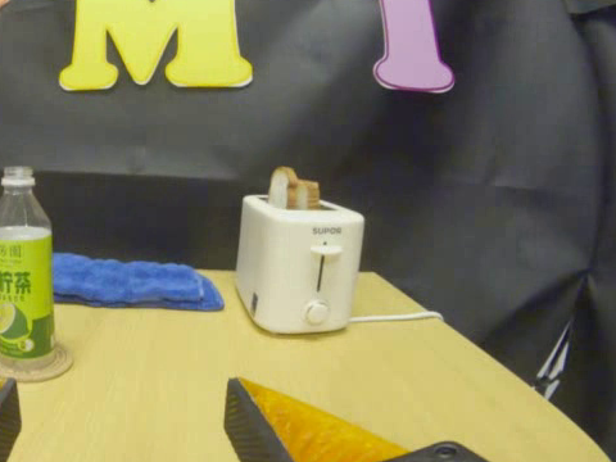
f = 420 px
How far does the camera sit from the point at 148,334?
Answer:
Roughly 44.6 centimetres.
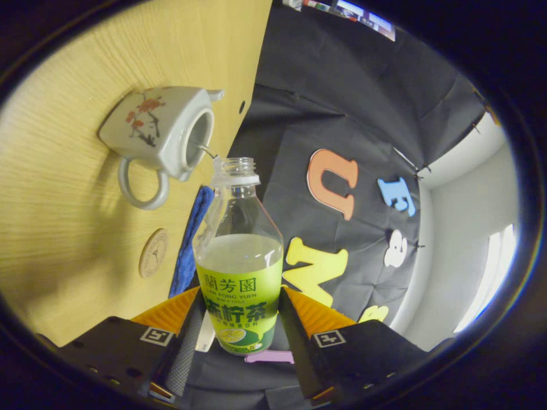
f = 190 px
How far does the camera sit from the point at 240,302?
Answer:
Roughly 10.0 centimetres.
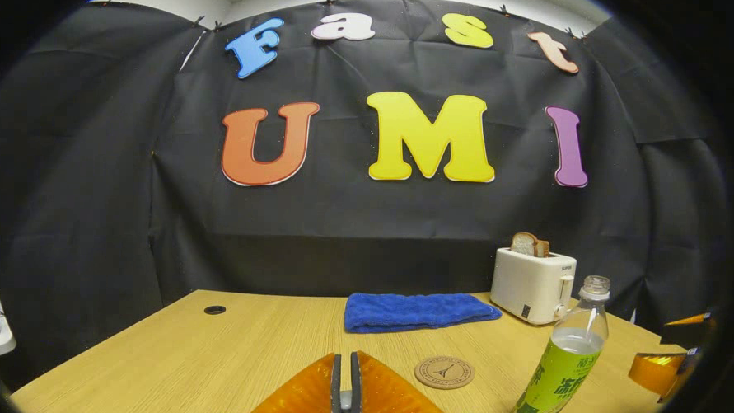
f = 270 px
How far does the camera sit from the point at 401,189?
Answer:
Roughly 65.8 centimetres.
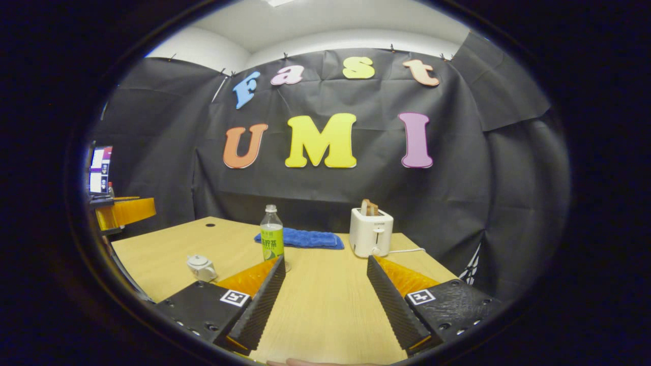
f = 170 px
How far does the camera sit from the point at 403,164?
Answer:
Roughly 65.2 centimetres.
